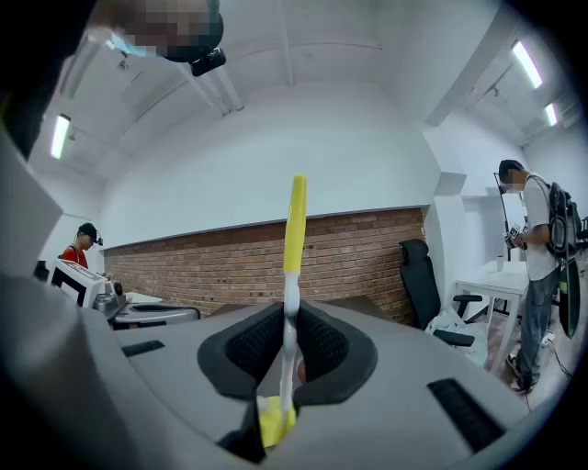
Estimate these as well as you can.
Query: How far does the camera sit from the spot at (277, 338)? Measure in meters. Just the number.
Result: 0.092
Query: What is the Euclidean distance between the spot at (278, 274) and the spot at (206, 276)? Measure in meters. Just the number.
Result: 0.709
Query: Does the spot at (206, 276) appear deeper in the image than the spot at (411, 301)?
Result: yep
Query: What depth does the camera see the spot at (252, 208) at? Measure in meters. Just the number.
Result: 1.030
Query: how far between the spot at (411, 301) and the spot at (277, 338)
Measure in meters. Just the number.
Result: 1.030
